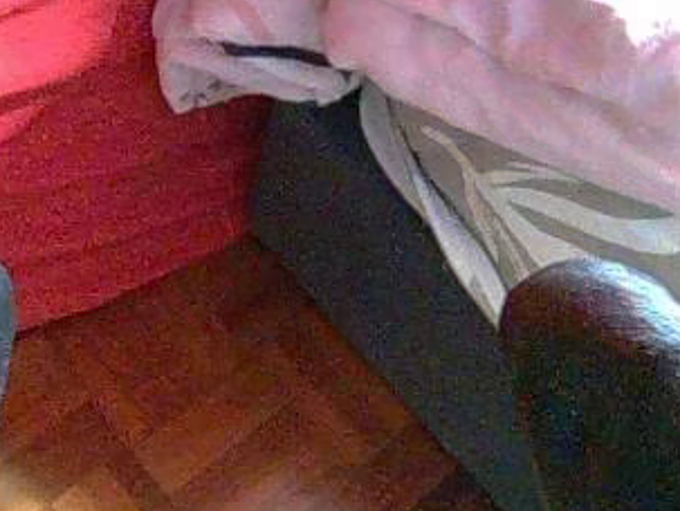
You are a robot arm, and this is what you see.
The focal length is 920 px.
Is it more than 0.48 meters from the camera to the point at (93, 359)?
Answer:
Yes.
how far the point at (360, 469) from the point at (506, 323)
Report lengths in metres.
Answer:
0.664 meters.
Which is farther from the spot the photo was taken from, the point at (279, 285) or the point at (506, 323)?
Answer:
The point at (279, 285).
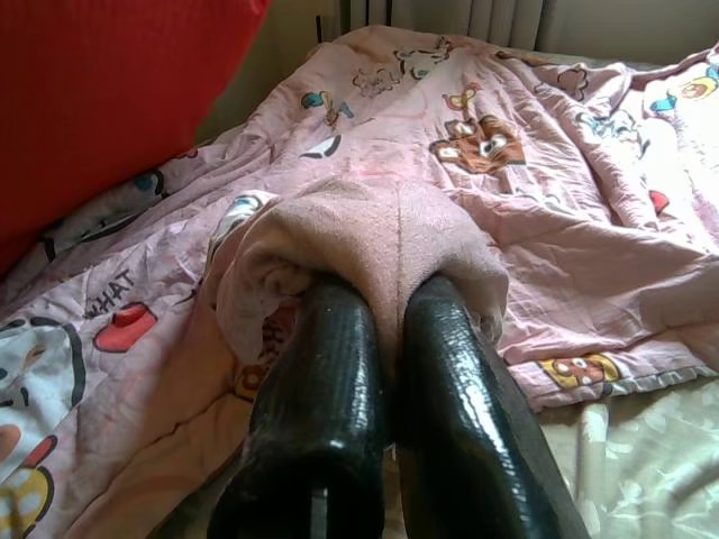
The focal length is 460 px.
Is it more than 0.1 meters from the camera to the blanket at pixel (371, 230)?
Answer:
No.
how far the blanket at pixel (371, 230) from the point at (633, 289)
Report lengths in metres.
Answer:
0.511 meters.
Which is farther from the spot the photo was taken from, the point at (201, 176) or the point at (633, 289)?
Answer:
The point at (201, 176).
